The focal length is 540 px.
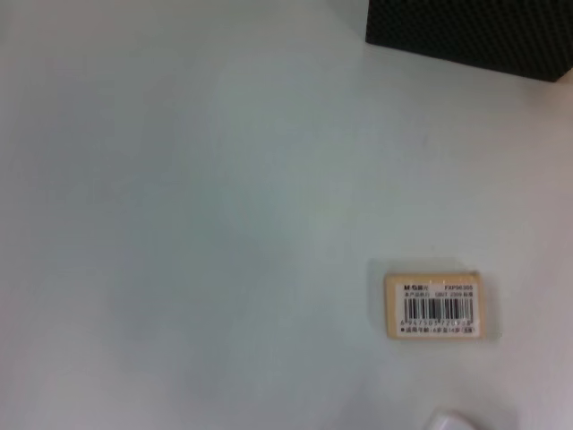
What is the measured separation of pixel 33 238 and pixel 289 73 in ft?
0.382

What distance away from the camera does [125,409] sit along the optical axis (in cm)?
19.9

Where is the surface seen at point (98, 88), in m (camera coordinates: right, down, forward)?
(-0.076, -0.050, 0.213)

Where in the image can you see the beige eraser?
[433, 305]

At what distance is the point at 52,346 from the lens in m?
0.204

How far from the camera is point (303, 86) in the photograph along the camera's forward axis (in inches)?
8.09

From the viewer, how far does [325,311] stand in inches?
7.71

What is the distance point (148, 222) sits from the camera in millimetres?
205

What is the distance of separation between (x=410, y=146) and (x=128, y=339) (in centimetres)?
12.6

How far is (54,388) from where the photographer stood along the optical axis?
0.202 metres

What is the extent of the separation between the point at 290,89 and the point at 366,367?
0.106m

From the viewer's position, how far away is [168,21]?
0.699 feet

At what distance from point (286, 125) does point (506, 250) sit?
0.298 feet

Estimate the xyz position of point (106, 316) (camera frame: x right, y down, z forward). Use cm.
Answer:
(-6.9, 3.7, 20.3)

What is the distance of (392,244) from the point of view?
19.6 centimetres
